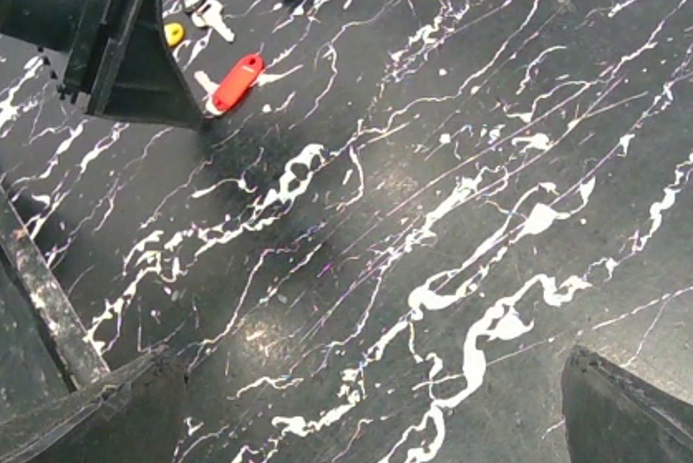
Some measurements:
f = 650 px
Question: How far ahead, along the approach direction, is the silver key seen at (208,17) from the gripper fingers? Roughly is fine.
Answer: About 402mm

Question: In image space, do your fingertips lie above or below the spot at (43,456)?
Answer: Above

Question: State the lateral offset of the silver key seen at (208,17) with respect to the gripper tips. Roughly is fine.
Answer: 132mm left

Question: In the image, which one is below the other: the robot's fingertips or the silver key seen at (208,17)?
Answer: The robot's fingertips

